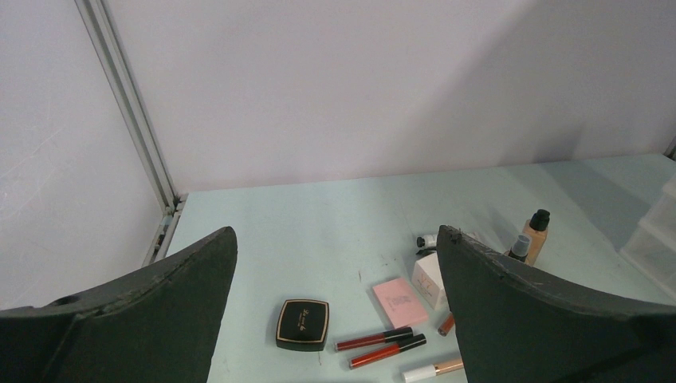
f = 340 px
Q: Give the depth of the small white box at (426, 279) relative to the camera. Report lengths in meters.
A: The camera is 0.482 m from the small white box at (426, 279).
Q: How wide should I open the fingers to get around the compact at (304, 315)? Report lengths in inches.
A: Best guess: 2.6 in.
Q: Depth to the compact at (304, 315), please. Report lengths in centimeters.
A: About 45.7 cm from the camera.
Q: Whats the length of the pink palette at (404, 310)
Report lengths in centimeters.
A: I make the pink palette at (404, 310) about 7.1 cm.
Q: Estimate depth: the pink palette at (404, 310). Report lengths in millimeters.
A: The pink palette at (404, 310) sits about 473 mm away.
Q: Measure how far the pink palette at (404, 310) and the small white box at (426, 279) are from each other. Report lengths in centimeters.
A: Approximately 5.3 cm.
